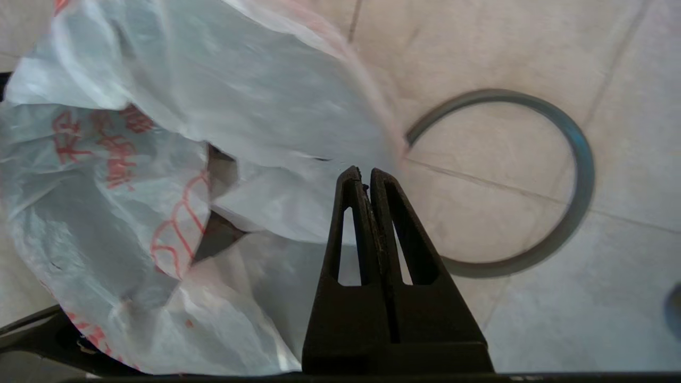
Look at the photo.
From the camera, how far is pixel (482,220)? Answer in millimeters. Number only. 469
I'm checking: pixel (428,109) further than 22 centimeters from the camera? Yes.
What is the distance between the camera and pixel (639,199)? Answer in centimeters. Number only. 43.1
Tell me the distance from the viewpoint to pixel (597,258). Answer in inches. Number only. 18.4
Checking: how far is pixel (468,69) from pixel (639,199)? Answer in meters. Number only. 0.278
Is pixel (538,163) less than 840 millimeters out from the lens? Yes.
